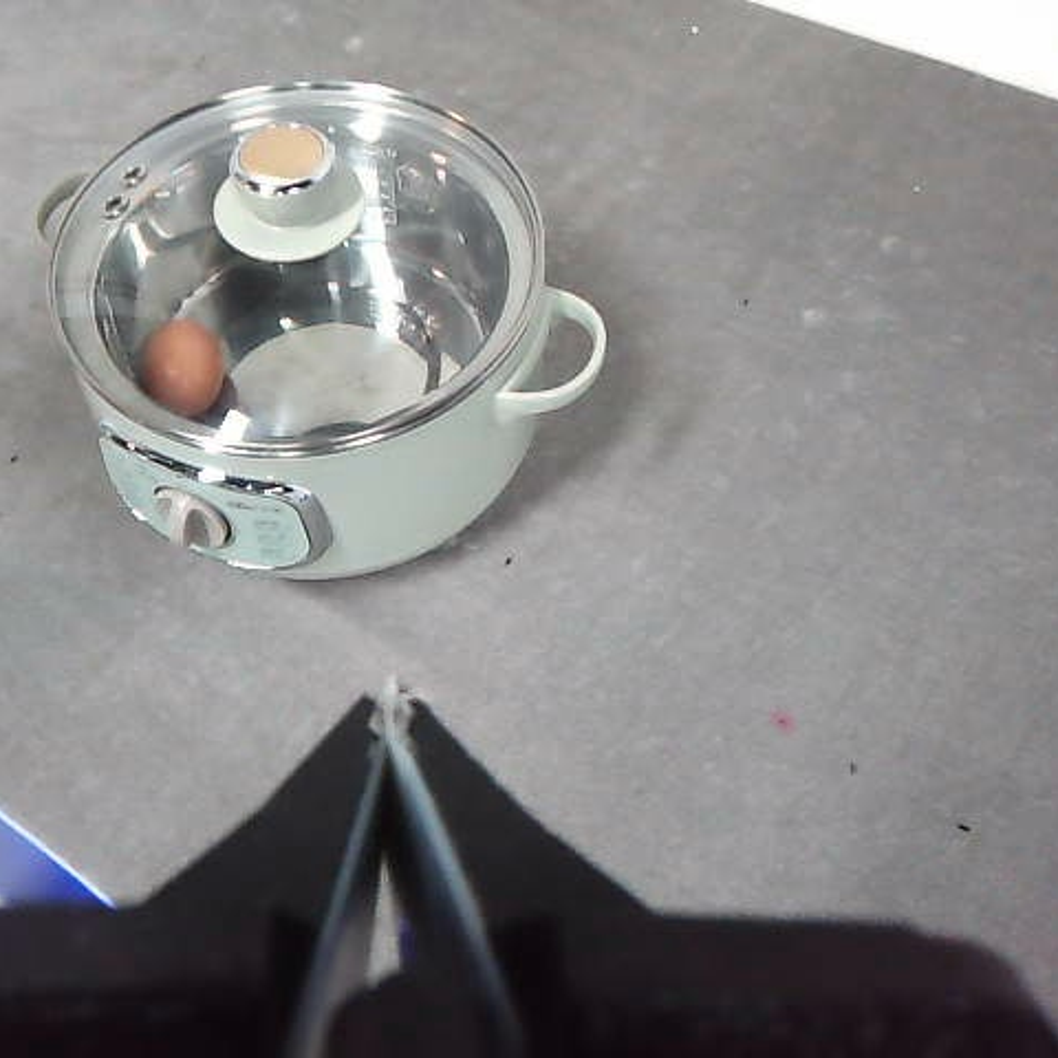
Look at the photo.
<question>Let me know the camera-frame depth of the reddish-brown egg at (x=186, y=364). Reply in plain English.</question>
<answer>The distance between the lens and the reddish-brown egg at (x=186, y=364) is 0.510 m.</answer>
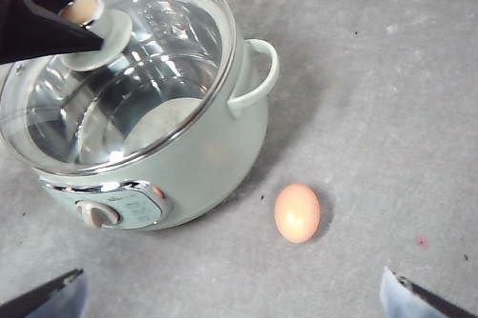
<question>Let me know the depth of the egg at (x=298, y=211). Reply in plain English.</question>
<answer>The distance between the lens and the egg at (x=298, y=211) is 0.391 m.</answer>
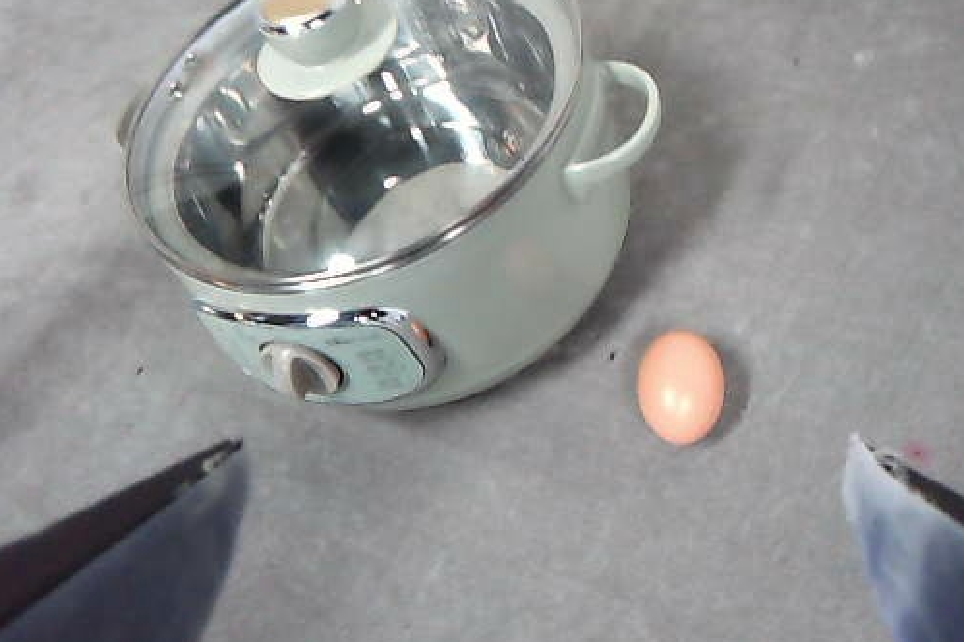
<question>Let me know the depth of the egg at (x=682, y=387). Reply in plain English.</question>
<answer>The distance between the lens and the egg at (x=682, y=387) is 0.414 m.</answer>
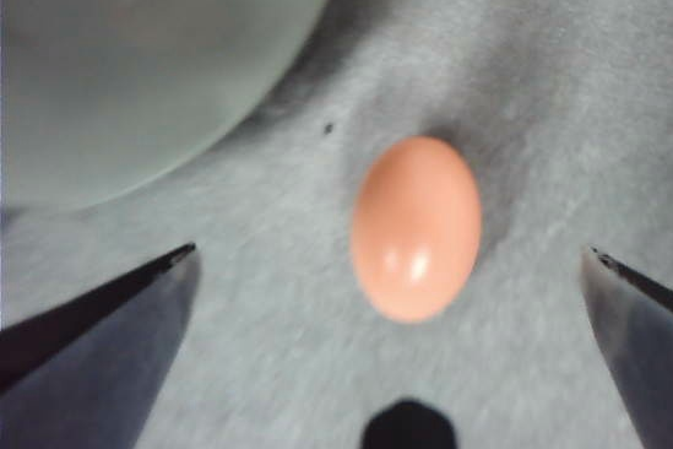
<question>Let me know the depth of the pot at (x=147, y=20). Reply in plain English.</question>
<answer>The distance between the lens and the pot at (x=147, y=20) is 0.121 m.</answer>
